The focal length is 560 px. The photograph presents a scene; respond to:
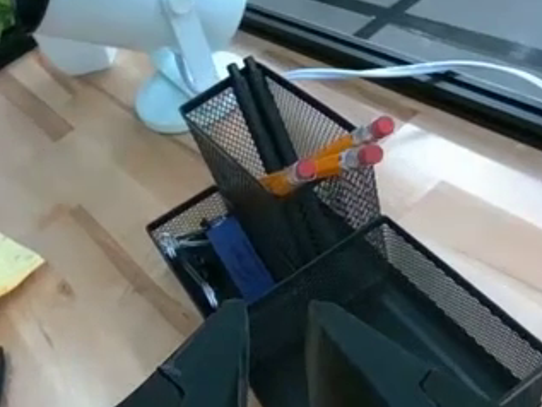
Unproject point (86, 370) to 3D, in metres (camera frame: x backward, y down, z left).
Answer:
(-0.323, 0.100, 0.111)

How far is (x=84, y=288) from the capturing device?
0.369m

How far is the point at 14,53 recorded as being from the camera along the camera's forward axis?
64.2cm

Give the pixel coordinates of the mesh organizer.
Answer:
(375,300)

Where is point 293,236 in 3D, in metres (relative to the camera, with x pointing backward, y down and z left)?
(-0.275, 0.017, -0.010)

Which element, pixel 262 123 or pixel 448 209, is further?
pixel 448 209

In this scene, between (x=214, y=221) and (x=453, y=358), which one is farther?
(x=214, y=221)

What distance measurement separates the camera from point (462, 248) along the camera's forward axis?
1.055 ft

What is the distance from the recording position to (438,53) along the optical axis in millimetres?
1860

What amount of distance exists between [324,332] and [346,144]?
0.426 feet

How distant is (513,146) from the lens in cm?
36.5

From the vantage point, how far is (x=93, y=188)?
0.440 m

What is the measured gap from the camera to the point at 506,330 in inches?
9.43

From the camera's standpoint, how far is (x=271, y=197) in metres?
0.252

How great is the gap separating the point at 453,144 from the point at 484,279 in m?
0.109

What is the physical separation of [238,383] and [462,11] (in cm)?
213.9

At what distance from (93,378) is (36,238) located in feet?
0.476

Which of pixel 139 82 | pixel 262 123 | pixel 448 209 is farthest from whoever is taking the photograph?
pixel 139 82
